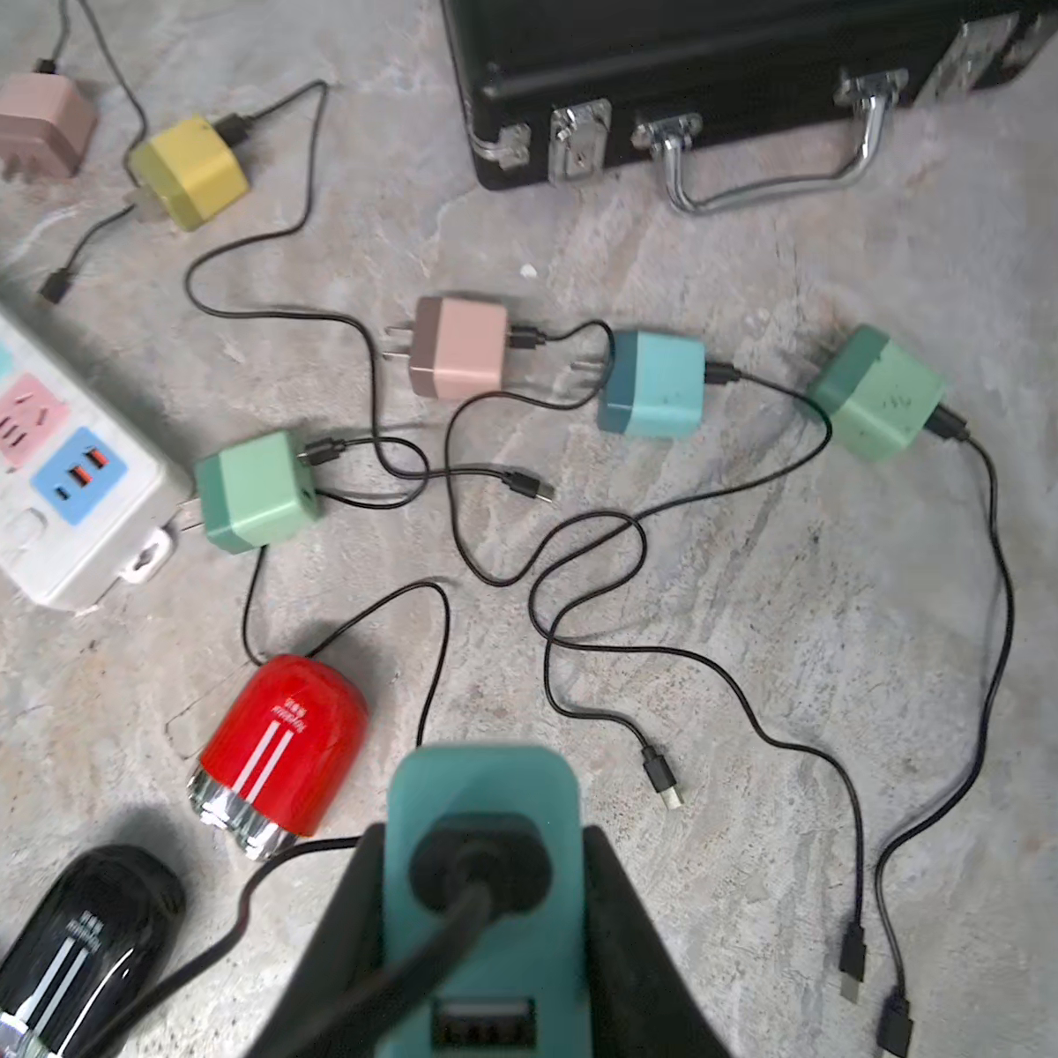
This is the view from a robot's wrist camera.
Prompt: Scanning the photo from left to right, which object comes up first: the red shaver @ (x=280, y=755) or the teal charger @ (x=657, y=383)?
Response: the red shaver

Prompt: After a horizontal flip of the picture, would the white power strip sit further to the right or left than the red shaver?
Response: right

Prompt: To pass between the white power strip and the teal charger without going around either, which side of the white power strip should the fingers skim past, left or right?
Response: right

